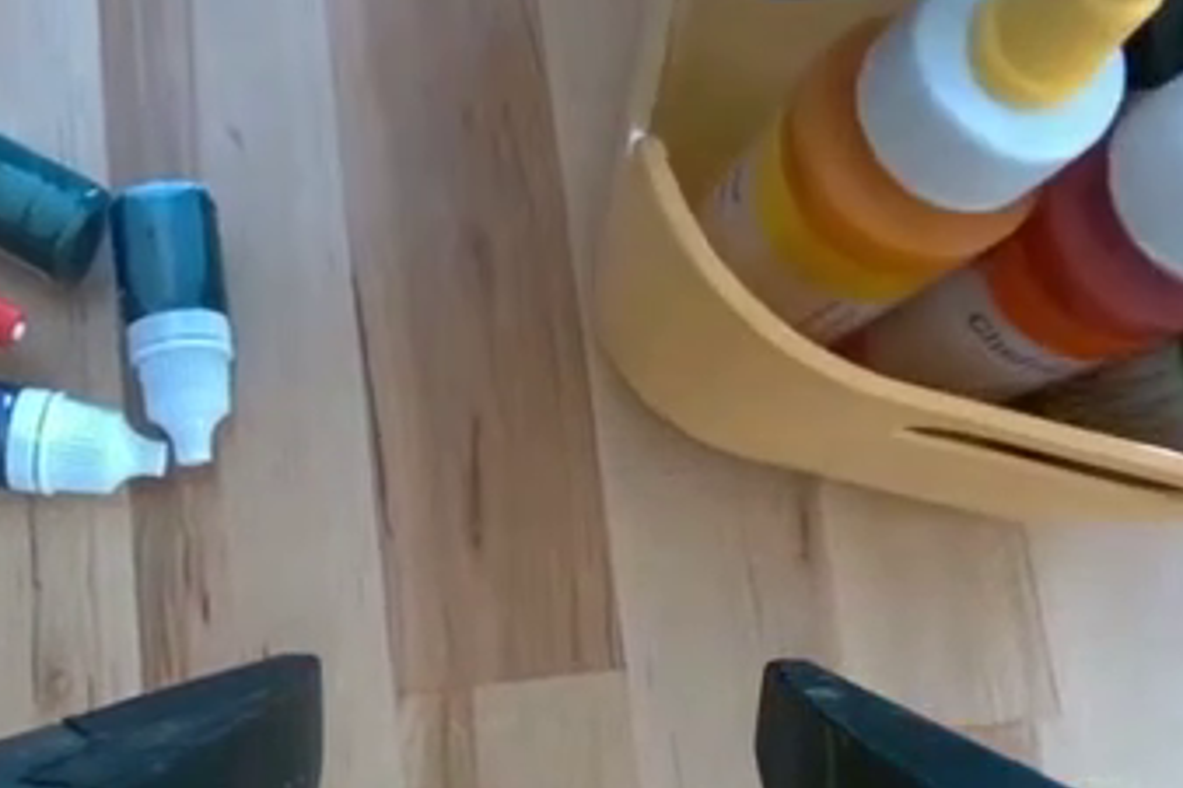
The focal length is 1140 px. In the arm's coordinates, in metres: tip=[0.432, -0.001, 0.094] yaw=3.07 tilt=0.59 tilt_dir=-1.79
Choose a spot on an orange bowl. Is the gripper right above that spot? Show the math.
Orange bowl: pixel (953, 404)
Going straight down, the gripper lands at: (446, 736)
Offset right in the picture ≈ 0.060 m
Offset up in the picture ≈ 0.042 m
Picture right, in the arm's axes = (cos(yaw), sin(yaw)) = (cos(3.07), sin(3.07)) = (-0.997, 0.072)
Picture up, in the arm's axes = (-sin(yaw), cos(yaw)) = (-0.072, -0.997)
Move = offset right × picture right + offset up × picture up = 0.060 × (-0.997, 0.072) + 0.042 × (-0.072, -0.997) = (-0.063, -0.038) m
New position = tip + move = (0.432, -0.001) + (-0.063, -0.038) = (0.369, -0.039) m
Length of the move = √((-0.063)² + (-0.038)²) = 0.074 m
Lined up (within 0.02 m)? 0.074 ≥ 0.02, so no
